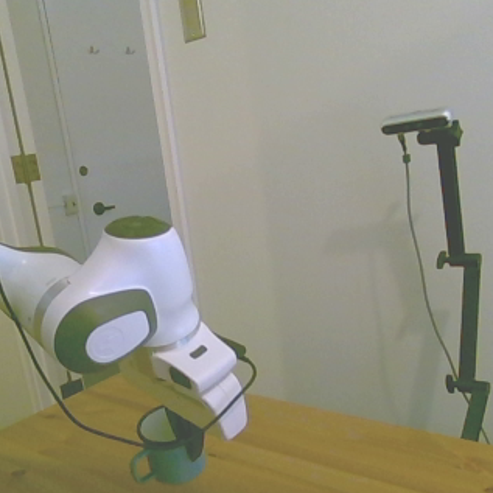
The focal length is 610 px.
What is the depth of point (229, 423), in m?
0.687
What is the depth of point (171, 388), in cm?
73.7
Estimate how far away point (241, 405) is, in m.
0.695
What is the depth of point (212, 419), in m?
0.700
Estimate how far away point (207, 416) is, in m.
0.705
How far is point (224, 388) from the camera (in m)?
0.679
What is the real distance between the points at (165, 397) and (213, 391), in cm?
10.8
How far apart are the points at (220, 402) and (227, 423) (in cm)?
3.1
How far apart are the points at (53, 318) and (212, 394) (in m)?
0.191
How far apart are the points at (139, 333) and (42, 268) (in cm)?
13.3
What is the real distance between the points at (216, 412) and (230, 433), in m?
0.035
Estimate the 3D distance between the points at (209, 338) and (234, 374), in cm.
4.9
